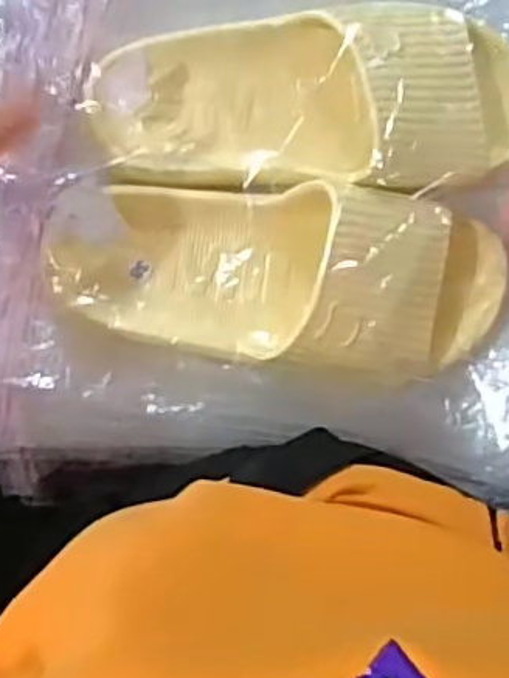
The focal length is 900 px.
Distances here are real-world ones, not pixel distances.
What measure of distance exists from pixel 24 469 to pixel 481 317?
28.1 centimetres

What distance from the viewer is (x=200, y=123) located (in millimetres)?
493

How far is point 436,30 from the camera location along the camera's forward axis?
46.5 cm

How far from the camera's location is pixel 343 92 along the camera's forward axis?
0.457 m

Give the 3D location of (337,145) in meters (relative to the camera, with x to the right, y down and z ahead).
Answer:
(0.043, -0.101, 0.465)

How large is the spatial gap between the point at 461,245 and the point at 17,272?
24.8 centimetres

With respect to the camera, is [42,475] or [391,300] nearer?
[391,300]

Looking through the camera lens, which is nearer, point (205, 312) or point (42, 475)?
point (205, 312)

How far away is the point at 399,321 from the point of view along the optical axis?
18.64 inches

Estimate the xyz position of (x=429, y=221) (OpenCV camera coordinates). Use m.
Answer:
(0.093, -0.063, 0.470)

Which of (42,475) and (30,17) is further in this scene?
(42,475)

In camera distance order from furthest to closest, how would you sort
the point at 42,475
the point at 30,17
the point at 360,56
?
the point at 42,475, the point at 30,17, the point at 360,56

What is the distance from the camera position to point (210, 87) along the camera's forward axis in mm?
489

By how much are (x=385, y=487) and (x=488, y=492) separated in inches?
4.25

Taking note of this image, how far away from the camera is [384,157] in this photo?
0.451 m

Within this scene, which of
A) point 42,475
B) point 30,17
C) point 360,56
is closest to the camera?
point 360,56

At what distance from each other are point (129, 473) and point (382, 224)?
23.8 cm

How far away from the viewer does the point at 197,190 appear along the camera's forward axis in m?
0.488

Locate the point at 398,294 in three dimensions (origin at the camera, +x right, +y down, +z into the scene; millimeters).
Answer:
(76, -24, 469)

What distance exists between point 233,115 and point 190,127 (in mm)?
25

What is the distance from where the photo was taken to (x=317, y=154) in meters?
0.471

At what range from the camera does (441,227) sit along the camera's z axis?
1.562 ft

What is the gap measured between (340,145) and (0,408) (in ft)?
0.755
